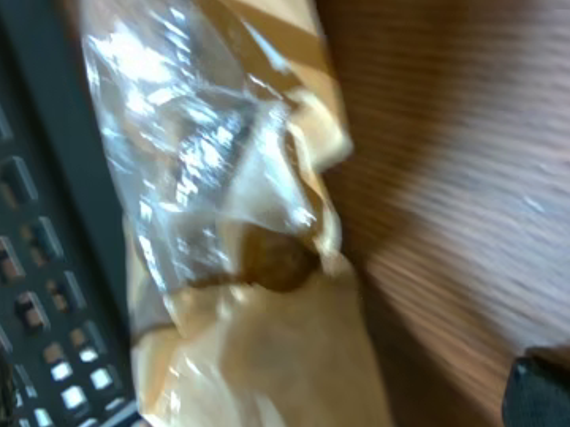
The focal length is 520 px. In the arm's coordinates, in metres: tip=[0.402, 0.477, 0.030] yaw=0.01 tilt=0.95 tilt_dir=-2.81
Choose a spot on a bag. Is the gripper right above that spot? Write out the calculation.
Bag: pixel (235, 225)
Spot straight below the gripper: (405, 281)
Gap right in the picture ~ -0.027 m
Gap up in the picture ~ 0.011 m
Picture right, in the arm's axes = (cos(yaw), sin(yaw)) = (cos(0.01), sin(0.01)) = (1.000, 0.010)
Picture up, in the arm's axes = (-sin(yaw), cos(yaw)) = (-0.010, 1.000)
Move = gap right * picture right + gap up * picture up = -0.027 * (1.000, 0.010) + 0.011 * (-0.010, 1.000) = (-0.027, 0.011) m
New position = tip + move = (0.402, 0.477) + (-0.027, 0.011) = (0.375, 0.488) m
Length of the move = sqrt((-0.027)**2 + 0.011**2) = 0.029 m
Lined up (within 0.02 m)? 0.029 >= 0.02, so no
